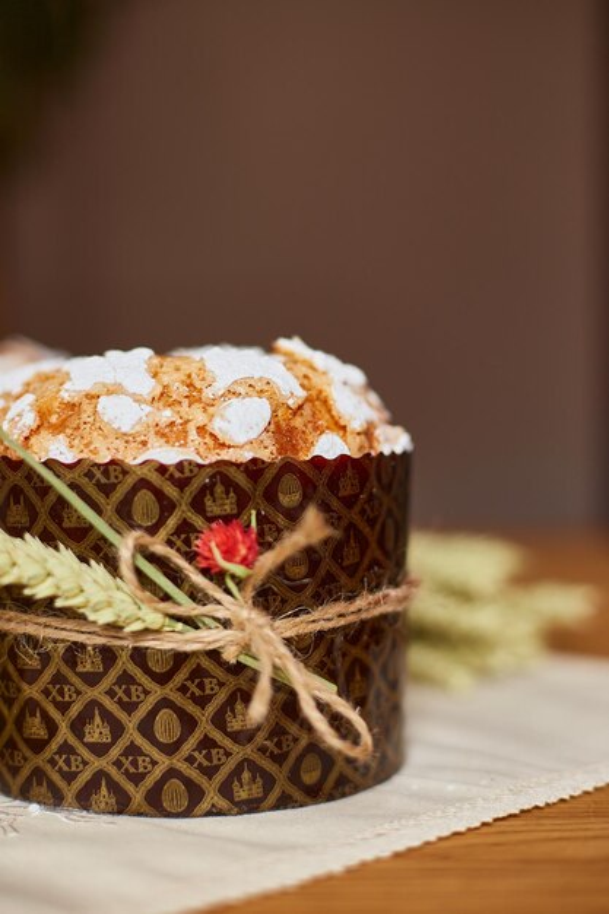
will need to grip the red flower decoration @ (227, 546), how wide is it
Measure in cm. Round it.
Roughly 2 centimeters
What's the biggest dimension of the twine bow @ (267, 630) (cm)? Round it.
Roughly 9 centimeters
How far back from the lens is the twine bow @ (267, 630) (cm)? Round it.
Roughly 55 centimeters
